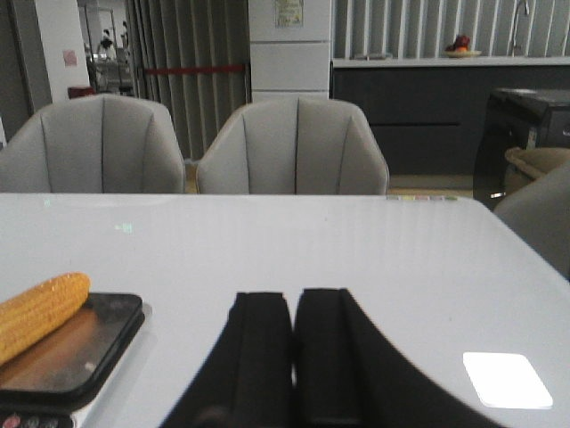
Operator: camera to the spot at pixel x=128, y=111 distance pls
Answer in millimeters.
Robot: 1193 mm
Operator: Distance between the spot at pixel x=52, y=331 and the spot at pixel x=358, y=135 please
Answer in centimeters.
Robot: 85.2 cm
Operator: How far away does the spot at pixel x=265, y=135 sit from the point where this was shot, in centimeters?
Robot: 118.4 cm
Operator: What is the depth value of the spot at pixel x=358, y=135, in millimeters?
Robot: 1099 mm
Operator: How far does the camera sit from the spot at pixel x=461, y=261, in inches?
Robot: 24.1 in
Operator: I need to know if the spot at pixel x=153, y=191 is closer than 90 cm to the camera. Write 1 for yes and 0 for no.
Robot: 0
